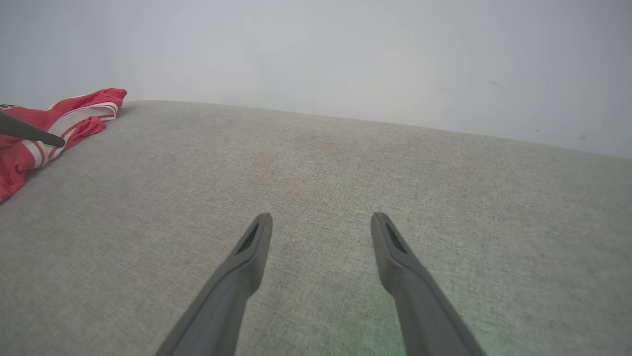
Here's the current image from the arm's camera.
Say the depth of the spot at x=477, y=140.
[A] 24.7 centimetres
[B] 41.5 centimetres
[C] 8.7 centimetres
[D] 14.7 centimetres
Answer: A
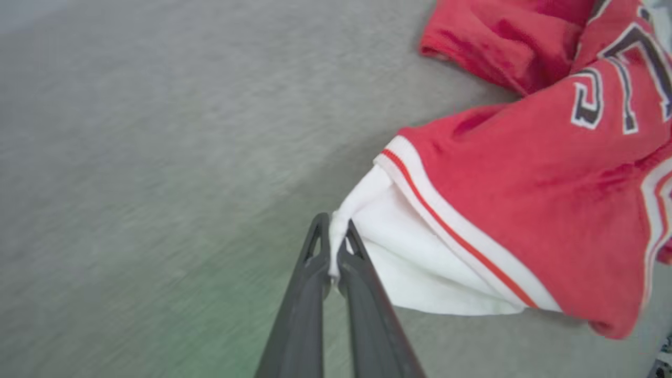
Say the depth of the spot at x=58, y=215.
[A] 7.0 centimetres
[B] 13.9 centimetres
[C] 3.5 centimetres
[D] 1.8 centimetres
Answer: B
